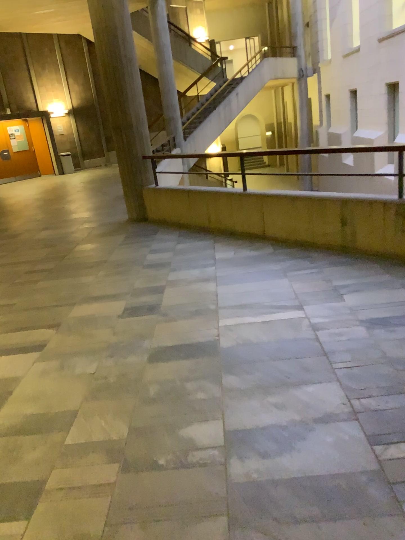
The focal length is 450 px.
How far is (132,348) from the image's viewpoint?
2914 mm

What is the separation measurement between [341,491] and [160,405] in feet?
3.22

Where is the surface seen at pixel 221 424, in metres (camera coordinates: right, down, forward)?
(0.09, 0.75, 2.09)

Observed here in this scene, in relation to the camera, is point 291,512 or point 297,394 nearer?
point 291,512

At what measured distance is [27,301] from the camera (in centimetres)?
400

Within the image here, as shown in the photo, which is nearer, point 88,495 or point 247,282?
point 88,495

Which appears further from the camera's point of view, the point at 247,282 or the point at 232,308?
the point at 247,282

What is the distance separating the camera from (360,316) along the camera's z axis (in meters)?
2.90

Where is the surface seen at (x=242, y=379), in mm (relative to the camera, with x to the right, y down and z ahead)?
(221, 623, 2410)

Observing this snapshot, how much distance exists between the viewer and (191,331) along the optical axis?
3.03 meters

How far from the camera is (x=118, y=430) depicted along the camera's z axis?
7.03ft

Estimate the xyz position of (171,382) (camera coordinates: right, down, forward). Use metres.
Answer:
(-0.17, 0.65, 2.48)

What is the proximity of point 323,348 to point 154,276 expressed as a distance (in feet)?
6.53

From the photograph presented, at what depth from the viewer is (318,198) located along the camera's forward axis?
433cm

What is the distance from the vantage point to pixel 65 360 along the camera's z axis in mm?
2869

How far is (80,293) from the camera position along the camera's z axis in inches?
158

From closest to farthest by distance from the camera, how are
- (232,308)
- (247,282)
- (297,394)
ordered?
(297,394), (232,308), (247,282)

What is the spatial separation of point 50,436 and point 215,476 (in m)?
0.88

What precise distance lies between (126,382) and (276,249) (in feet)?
8.34

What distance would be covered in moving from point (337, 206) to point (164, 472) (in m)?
3.05

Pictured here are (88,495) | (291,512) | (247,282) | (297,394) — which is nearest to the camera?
(291,512)

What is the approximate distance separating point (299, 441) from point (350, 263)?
2280 millimetres

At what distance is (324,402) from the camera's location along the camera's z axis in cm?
214
